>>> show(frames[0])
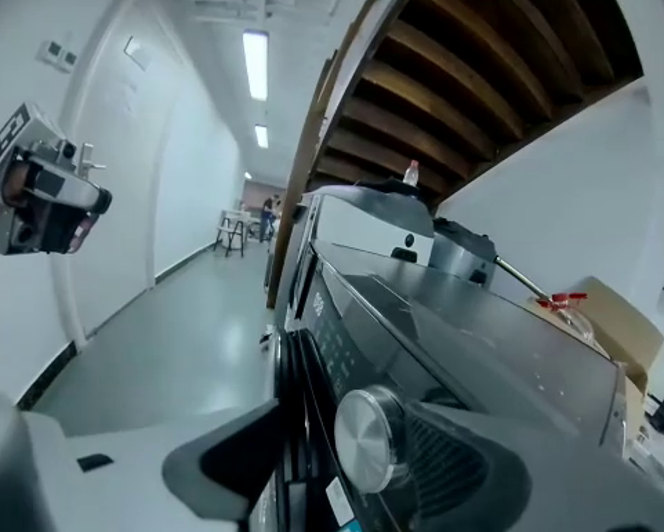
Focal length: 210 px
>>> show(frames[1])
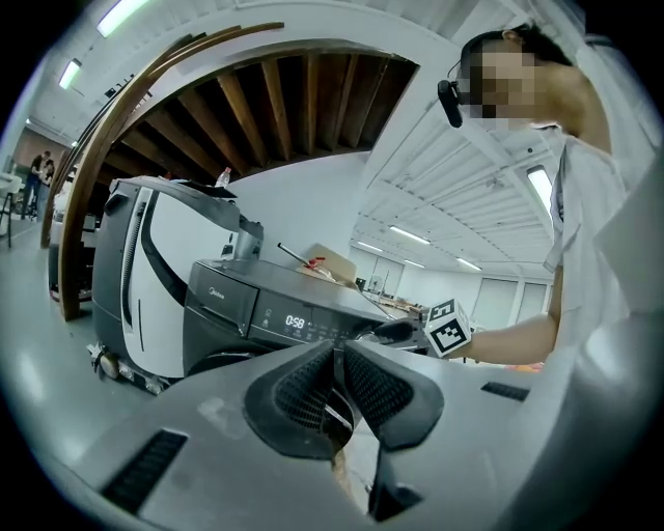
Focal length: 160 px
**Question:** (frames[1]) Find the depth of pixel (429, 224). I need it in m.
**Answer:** 3.01 m.

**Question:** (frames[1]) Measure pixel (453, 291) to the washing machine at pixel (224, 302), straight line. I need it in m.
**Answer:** 6.20 m.

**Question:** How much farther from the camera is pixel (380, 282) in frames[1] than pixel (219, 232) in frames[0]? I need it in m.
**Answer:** 1.88 m.

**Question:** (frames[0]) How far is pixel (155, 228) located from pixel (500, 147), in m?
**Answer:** 2.85 m.

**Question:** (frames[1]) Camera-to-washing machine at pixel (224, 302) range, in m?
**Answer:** 0.32 m.

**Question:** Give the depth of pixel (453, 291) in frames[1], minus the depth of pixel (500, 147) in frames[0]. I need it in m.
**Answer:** 3.40 m.

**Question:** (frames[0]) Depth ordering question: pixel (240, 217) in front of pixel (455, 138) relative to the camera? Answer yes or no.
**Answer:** No.

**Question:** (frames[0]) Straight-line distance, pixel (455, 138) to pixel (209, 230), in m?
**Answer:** 3.50 m.

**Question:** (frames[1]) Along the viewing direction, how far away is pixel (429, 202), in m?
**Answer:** 2.39 m.

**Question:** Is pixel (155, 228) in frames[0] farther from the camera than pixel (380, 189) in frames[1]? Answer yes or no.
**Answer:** No.

